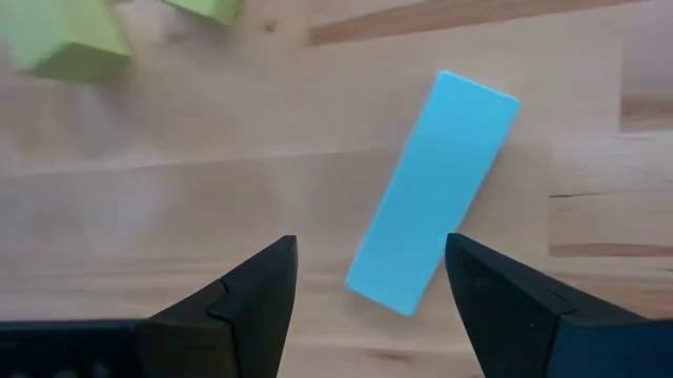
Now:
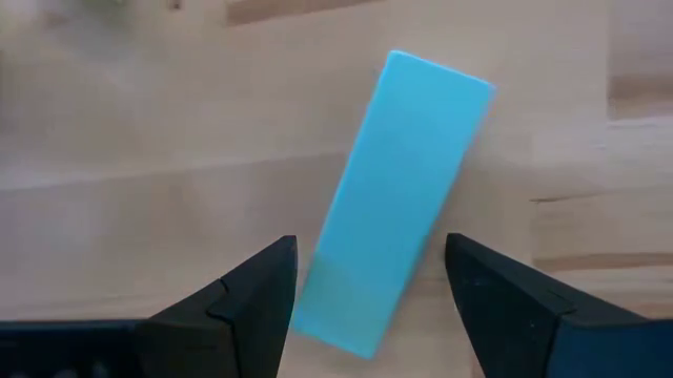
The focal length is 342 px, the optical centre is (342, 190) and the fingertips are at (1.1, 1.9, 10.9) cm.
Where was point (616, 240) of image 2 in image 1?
[622, 233]
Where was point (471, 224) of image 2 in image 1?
[499, 212]
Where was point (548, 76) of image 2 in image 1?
[568, 93]
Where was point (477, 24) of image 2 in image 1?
[511, 50]
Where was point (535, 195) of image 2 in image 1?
[554, 192]
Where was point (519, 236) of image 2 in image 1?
[539, 225]
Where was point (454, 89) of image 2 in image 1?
[489, 102]
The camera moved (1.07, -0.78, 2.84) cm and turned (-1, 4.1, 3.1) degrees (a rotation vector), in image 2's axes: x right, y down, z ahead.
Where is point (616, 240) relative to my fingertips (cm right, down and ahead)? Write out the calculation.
In image 1: (622, 233)
Lens distortion: small
With the camera's turn undone = (622, 233) rotated by (1, -4.1, -3.1) degrees = (585, 211)
Disparity in x = 585 - 616 = -31 px
Pixels from centre = 585 - 342 = 243 px
Depth = (focal length * move right - pixels from centre * move ahead) / disparity = (342 * 1.07 - 243 * 2.84) / (-31) = (365.94 - 690.12) / (-31) = -324.18 / (-31) = 10.5 cm
Right of the camera = (x - centre x) * depth / focal length = (616 - 342) * 10.5 / 342 = 8.4 cm
Down from the camera = (y - centre y) * depth / focal length = (240 - 190) * 10.5 / 342 = 1.5 cm
Offset = (right, down, depth) - fingertips = (8.4, 1.5, 10.5) - (1.1, 1.9, 10.9) = (7.3, -0.4, -0.4) cm
Is that point where the fingertips would close? no
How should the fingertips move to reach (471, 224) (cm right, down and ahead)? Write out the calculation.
In image 1: (499, 212)
Lens distortion: small
With the camera's turn undone = (499, 212) rotated by (1, -4.1, -3.1) degrees = (471, 198)
Disparity in y = 198 - 224 = -26 px
Pixels from centre = 198 - 190 = 8 px
Depth = (focal length * move down - pixels from centre * move ahead) / disparity = (342 * (-0.78) - 8 * 2.84) / (-26) = (-266.76 - 22.72) / (-26) = -289.48 / (-26) = 11.1 cm
Right of the camera = (x - centre x) * depth / focal length = (471 - 342) * 11.1 / 342 = 4.2 cm
Down from the camera = (y - centre y) * depth / focal length = (224 - 190) * 11.1 / 342 = 1.1 cm
Offset = (right, down, depth) - fingertips = (4.2, 1.1, 11.1) - (1.1, 1.9, 10.9) = (3.1, -0.8, 0.2) cm
Is that point where the fingertips would close? maybe
